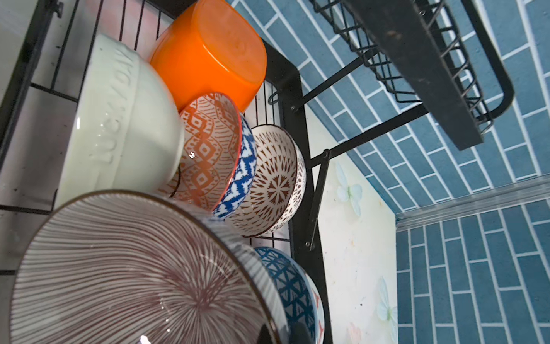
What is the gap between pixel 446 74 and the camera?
13.4cm

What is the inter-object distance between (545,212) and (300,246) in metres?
0.55

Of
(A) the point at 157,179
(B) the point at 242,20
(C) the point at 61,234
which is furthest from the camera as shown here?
(B) the point at 242,20

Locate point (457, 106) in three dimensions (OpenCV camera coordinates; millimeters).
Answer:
(111, -37, 160)

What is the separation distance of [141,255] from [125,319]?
0.03 meters

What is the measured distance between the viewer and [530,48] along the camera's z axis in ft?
1.32

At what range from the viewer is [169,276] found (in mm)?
123

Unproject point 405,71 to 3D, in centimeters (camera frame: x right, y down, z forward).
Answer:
(6.5, -4.6, 13.2)

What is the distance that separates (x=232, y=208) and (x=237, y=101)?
0.357 feet

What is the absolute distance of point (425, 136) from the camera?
55.0cm

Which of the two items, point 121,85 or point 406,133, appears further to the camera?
point 406,133

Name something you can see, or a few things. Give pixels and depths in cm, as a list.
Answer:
- striped bowl [143, 297]: 12.3 cm
- cream bowl [127, 117]: 14.6 cm
- blue bowl [290, 286]: 19.7 cm

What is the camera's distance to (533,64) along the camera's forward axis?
415 mm

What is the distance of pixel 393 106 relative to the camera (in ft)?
1.73

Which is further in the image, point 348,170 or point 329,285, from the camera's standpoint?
point 348,170

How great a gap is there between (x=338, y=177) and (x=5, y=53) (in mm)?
482

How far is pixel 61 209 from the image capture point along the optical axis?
0.10m

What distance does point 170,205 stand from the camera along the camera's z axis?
0.08 m
